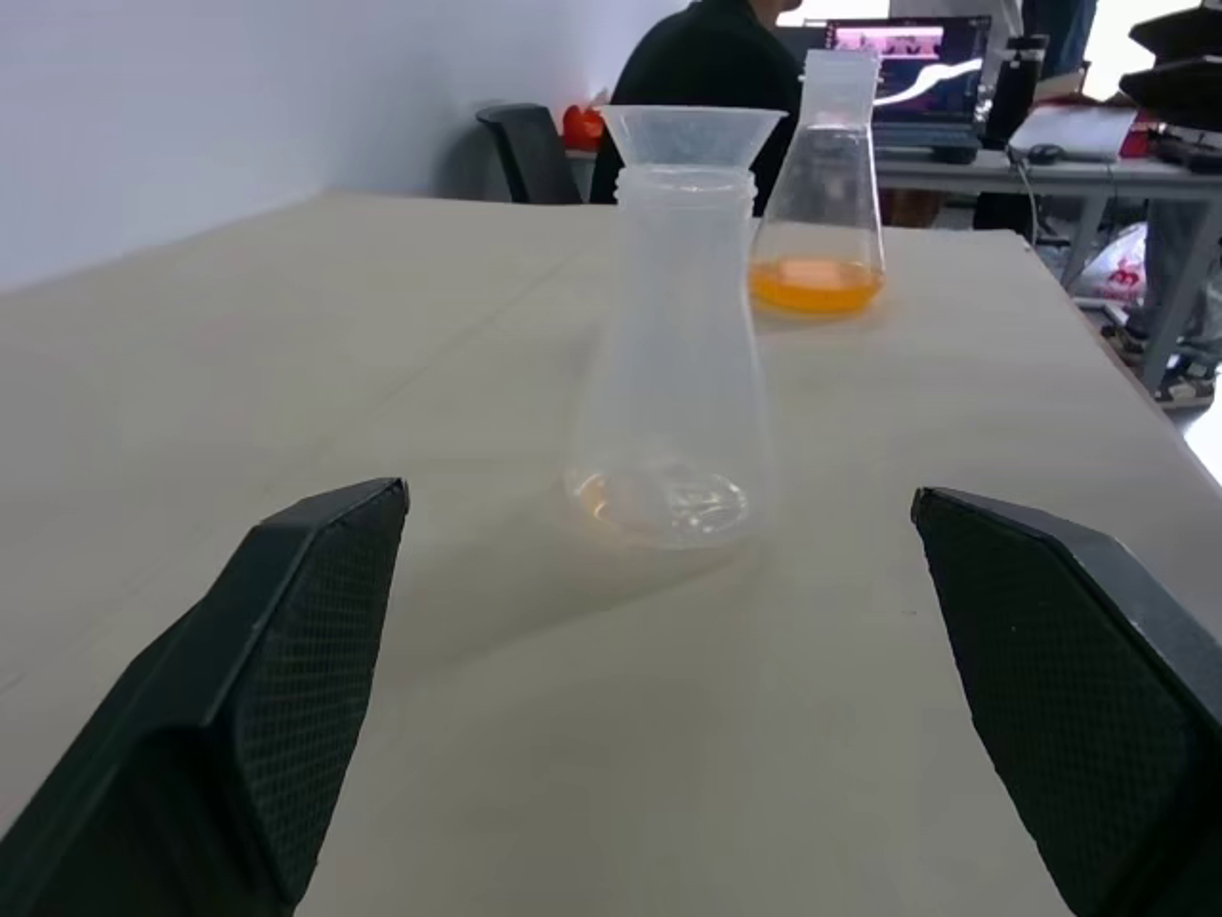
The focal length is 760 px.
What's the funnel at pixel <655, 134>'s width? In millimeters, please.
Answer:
16 mm
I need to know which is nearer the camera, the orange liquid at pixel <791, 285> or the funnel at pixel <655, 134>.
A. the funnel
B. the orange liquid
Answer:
A
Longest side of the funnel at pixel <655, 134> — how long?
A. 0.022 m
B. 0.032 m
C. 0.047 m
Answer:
C
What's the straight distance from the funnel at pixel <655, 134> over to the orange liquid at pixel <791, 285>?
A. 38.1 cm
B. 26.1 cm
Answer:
B
